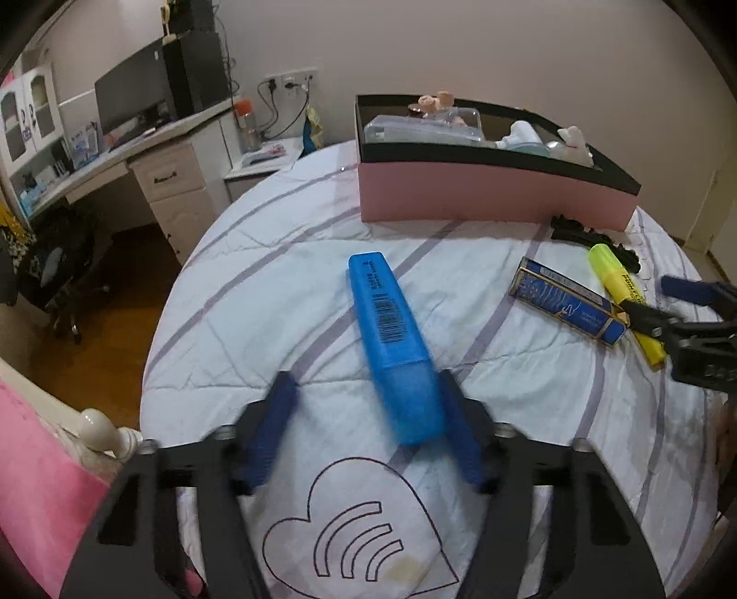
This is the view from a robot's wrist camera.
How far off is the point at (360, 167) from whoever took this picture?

about 17.0cm

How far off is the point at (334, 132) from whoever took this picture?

about 119.1cm

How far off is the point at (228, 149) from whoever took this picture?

about 96.6cm

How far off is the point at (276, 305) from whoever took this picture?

about 14.7cm

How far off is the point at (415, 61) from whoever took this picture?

about 90.6cm

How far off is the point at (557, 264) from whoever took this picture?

about 16.4cm

